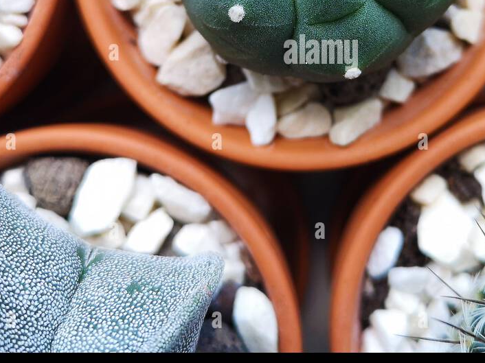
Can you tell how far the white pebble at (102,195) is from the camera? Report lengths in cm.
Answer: 12.0 cm.
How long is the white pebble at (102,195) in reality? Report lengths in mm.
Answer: 12 mm.
